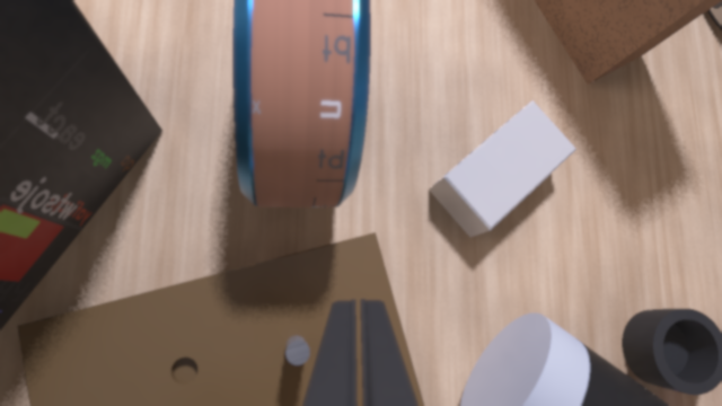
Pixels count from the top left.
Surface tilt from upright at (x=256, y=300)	90°
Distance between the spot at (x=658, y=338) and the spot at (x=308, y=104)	16.3 cm
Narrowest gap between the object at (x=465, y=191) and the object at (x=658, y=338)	7.1 cm
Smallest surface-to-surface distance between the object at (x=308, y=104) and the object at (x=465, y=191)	3.8 cm
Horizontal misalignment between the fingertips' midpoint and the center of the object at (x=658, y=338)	14.0 cm
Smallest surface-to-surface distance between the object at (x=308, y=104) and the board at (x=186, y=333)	1.9 cm
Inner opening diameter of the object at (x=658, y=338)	2.4 cm
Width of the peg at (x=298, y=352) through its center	0.7 cm
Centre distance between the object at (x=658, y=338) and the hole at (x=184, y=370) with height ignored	19.1 cm
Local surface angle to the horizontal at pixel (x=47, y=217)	90°
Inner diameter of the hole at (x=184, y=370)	0.9 cm
